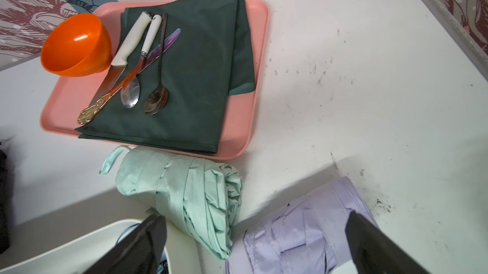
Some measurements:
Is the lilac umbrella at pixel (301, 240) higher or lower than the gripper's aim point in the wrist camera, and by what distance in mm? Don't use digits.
One hundred millimetres down.
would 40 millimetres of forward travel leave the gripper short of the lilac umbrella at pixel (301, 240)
Yes.
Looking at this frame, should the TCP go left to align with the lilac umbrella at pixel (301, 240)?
No.
